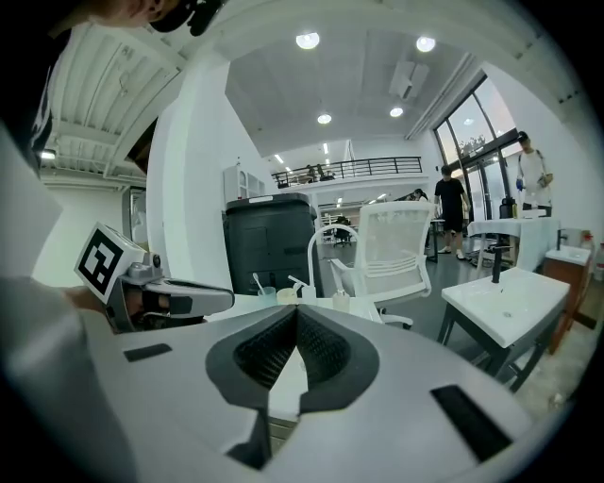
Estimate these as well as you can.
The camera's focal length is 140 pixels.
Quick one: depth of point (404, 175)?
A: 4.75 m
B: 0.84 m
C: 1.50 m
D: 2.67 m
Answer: A: 4.75 m
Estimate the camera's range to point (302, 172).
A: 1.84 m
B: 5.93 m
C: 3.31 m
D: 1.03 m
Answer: B: 5.93 m
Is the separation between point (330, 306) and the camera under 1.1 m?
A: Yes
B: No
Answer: A: Yes
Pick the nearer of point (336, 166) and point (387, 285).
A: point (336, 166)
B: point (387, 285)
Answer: B: point (387, 285)
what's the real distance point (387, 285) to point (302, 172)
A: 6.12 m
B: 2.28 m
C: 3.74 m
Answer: A: 6.12 m
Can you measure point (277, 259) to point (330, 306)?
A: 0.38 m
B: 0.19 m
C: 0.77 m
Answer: A: 0.38 m
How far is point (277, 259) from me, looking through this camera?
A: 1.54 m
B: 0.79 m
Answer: B: 0.79 m
